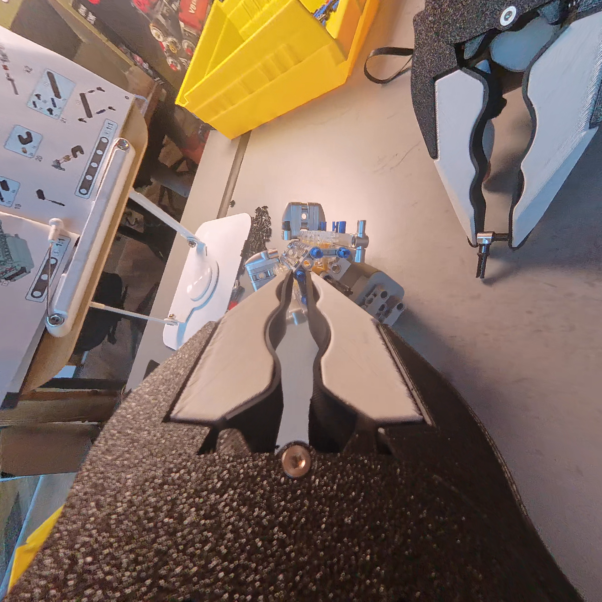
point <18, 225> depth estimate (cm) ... 22.4
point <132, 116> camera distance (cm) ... 29.3
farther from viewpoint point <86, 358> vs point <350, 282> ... point <86, 358>
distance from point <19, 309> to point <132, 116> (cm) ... 23.9
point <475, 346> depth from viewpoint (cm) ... 16.9
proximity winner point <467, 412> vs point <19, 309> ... point <467, 412>
